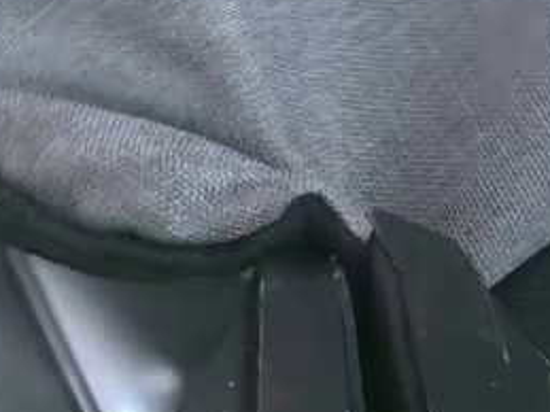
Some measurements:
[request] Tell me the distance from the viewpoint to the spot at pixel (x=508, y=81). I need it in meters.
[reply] 0.103 m.
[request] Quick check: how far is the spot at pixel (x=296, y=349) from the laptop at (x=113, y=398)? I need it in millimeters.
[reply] 38 mm.
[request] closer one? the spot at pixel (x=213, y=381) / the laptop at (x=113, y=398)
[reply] The spot at pixel (x=213, y=381).
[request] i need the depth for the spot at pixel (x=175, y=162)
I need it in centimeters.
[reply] 9.1 cm.
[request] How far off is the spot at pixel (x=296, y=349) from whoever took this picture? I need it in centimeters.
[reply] 7.0 cm.
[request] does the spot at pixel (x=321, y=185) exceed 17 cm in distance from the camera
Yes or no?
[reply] No.
